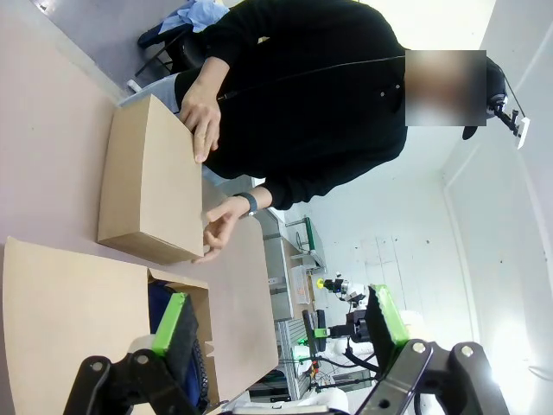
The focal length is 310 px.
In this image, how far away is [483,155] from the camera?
264.6 centimetres

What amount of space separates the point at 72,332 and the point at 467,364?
33.1 centimetres

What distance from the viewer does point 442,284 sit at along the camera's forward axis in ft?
10.251

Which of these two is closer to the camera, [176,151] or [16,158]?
[16,158]

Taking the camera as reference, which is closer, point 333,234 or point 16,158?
point 16,158

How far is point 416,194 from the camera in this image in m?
3.569

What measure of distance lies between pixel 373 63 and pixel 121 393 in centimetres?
73.7

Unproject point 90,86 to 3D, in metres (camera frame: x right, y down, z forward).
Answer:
(-0.311, -0.211, 0.430)

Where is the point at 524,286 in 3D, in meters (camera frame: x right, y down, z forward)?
(2.207, 0.663, 2.117)

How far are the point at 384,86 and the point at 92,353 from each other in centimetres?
73.9

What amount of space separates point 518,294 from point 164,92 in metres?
3.087

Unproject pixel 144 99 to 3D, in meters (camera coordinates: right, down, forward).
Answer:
(-0.214, -0.182, 0.456)

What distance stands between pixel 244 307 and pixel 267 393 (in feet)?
5.035

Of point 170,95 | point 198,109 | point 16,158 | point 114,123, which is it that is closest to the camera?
point 16,158

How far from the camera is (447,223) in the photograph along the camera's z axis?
3.358 metres

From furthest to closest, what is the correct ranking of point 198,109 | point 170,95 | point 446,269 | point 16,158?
point 446,269
point 170,95
point 198,109
point 16,158

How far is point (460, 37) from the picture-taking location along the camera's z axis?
2.132 m

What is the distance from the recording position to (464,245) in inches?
124.61

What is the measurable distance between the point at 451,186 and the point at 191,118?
363.0 centimetres

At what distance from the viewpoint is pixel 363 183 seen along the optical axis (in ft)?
12.304

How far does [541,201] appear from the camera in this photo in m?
1.873

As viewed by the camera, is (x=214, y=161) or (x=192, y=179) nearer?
(x=192, y=179)

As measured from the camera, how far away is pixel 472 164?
2.888 m
